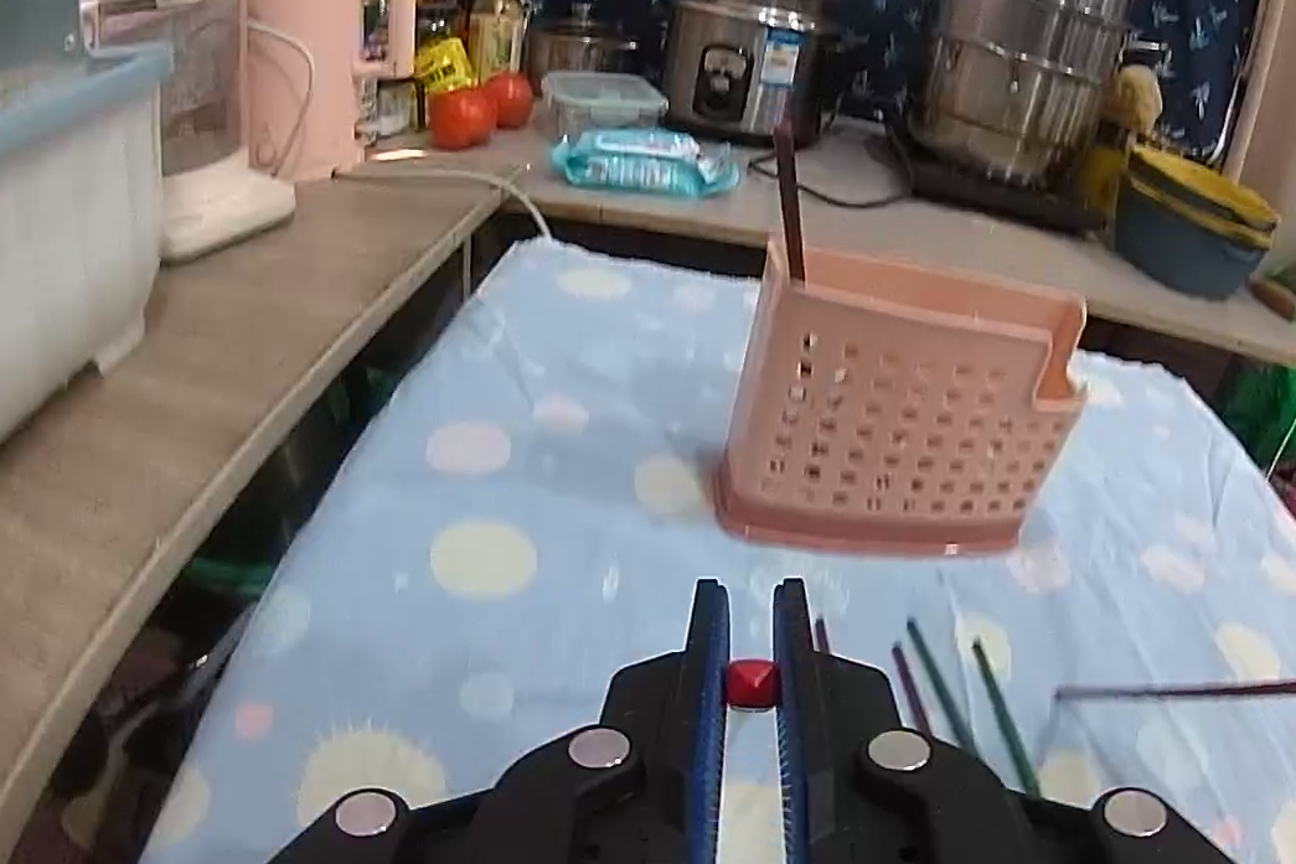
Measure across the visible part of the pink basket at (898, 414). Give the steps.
Actual size ≈ 15.8 cm
Edges: (880, 552), (930, 270)
Size in pixels = √((930 - 880)² + (552 - 270)²) = 286 px
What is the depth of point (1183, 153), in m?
1.031
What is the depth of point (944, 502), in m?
0.408
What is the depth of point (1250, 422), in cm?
99.4
